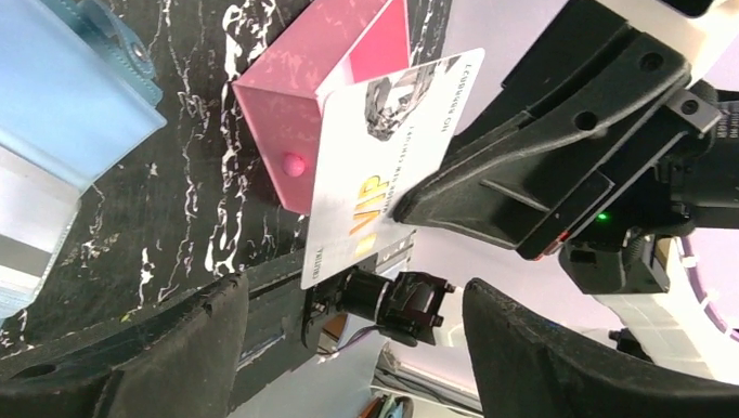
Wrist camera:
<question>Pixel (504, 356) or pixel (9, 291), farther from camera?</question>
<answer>pixel (9, 291)</answer>
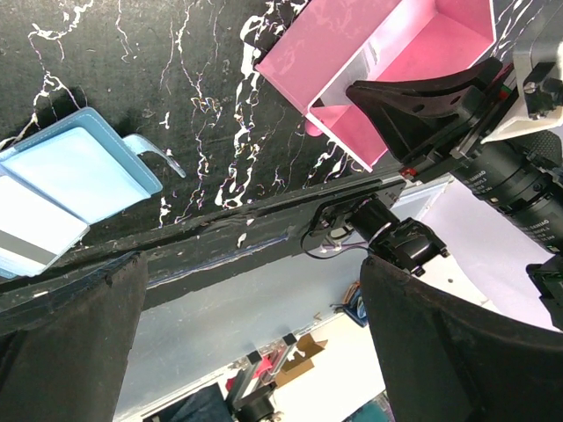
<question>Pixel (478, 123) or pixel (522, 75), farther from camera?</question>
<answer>pixel (478, 123)</answer>
